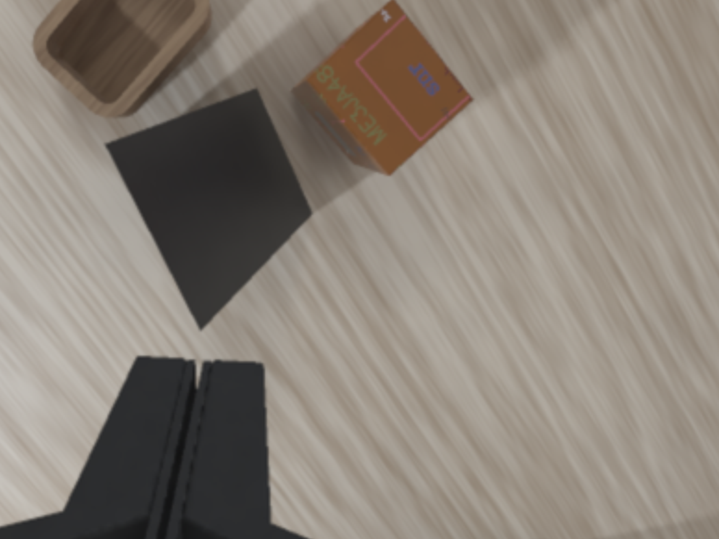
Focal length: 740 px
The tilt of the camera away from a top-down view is 14°.
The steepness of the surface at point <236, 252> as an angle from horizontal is 68°.
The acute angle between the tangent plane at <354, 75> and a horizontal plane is 0°.
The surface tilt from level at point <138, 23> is 0°.
